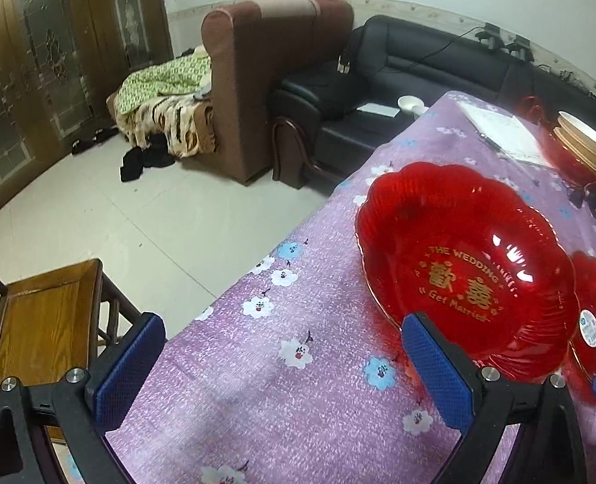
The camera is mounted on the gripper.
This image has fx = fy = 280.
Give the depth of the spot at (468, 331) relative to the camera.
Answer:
Around 17.3 centimeters.
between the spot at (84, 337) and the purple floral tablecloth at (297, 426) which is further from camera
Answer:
The spot at (84, 337).
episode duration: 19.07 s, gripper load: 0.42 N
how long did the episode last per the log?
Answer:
The episode lasted 19.07 s.
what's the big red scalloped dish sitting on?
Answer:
the purple floral tablecloth
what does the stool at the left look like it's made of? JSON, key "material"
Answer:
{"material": "wood"}
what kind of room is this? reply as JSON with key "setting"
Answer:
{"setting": "living room"}
